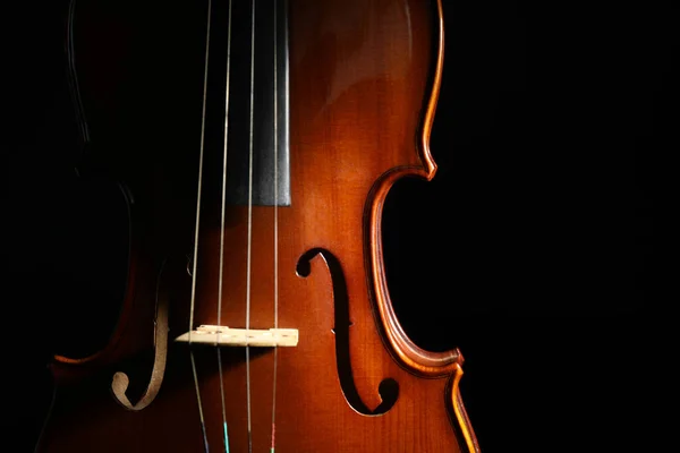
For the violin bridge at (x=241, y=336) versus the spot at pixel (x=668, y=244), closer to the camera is the violin bridge at (x=241, y=336).
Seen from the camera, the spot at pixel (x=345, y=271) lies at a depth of 30.9 centimeters.
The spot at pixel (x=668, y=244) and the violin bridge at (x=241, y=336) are 21.6 centimeters apart.
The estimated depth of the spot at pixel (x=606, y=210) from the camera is 40.0 centimeters.
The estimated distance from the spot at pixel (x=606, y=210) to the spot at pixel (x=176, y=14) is 22.2 centimeters.
